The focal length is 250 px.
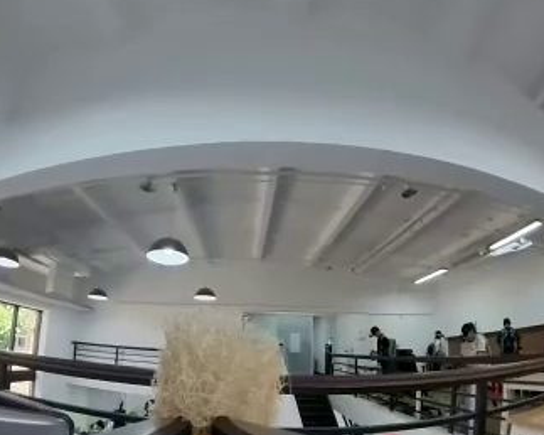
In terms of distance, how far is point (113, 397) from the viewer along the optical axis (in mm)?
4438

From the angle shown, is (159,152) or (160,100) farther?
(160,100)

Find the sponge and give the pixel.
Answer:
(211, 371)

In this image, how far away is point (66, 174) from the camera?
134.2cm

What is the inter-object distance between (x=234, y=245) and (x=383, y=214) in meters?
3.222

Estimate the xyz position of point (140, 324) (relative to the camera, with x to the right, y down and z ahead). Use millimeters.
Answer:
(-3301, 2620, 5440)

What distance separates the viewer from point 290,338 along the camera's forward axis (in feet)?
20.434

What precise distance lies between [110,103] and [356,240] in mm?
5240

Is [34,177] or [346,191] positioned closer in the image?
[34,177]

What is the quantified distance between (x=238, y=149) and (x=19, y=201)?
14.703 feet

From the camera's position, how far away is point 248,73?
1.748 meters

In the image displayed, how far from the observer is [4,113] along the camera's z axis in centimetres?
151.9

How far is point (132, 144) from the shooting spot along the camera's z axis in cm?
136.5

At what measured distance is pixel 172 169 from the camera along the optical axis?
1495 millimetres

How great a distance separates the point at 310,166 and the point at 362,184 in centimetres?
285.1

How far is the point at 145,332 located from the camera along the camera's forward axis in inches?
211.45

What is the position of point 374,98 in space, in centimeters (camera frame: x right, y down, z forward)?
(70.2, -81.4, 175.9)

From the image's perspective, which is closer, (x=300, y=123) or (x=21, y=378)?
(x=300, y=123)
